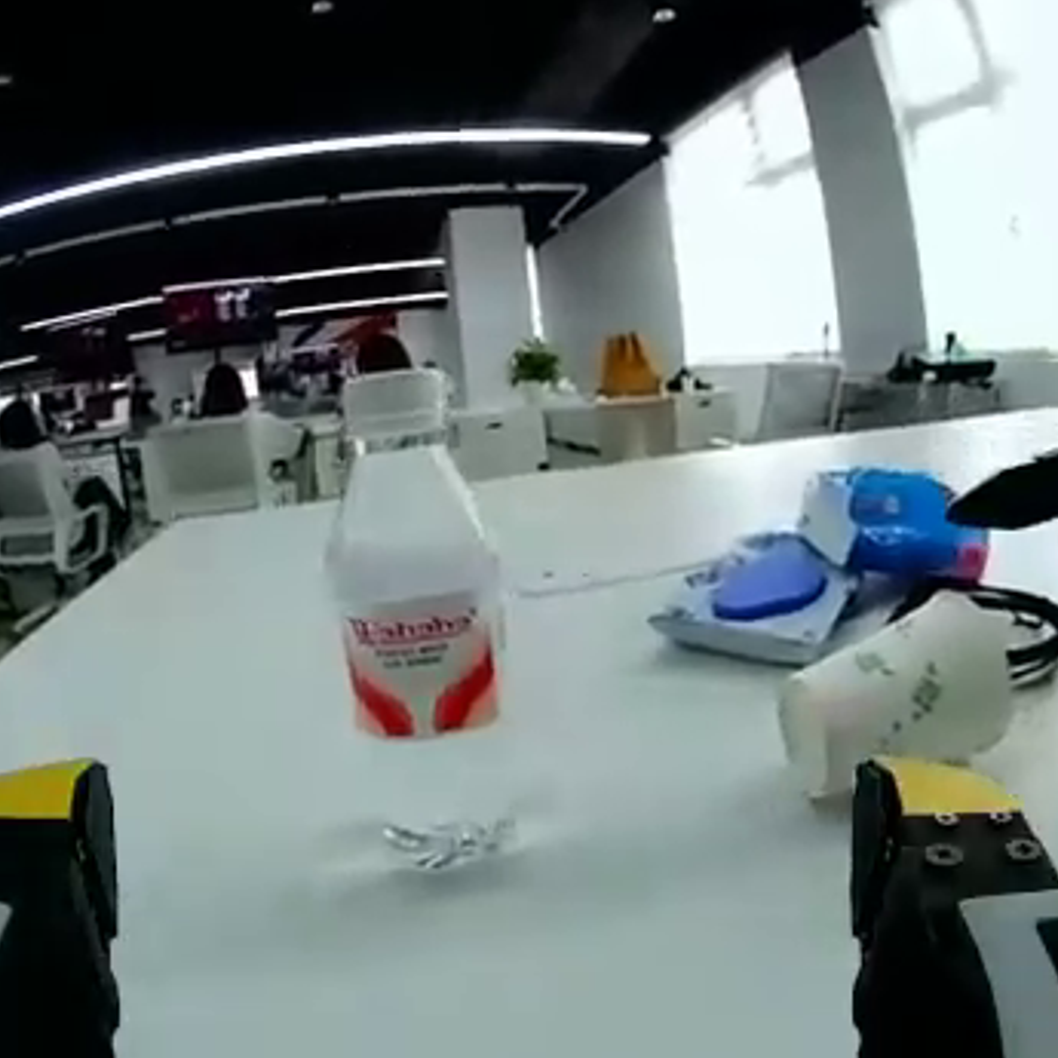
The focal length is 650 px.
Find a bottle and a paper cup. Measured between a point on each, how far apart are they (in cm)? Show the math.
Bottle: at (409, 562), depth ≈ 18.9 cm
Paper cup: at (921, 688), depth ≈ 19.7 cm
Offset in the image plane ≈ 19.2 cm
Depth offset = 19.7 − 18.9 = 0.8 cm
Total distance = √(offset in the image plane² + depth offset²) = √(19.2² + 0.8²) = 19.2 cm
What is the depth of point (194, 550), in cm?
79.8
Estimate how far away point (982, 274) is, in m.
2.06
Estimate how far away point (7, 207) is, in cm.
330.6
